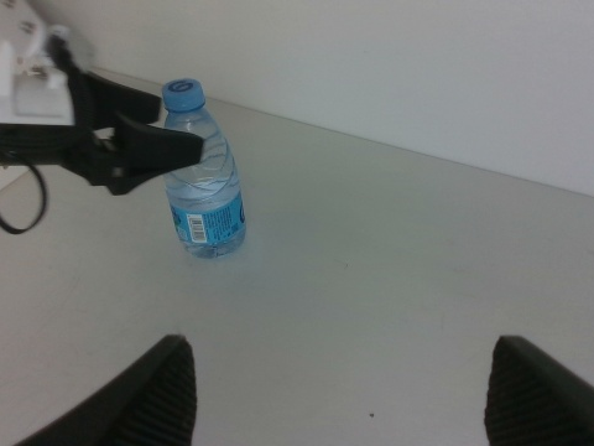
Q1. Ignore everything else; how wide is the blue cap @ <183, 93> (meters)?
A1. 0.031 m

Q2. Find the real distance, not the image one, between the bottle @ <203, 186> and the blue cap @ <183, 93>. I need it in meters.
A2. 0.081 m

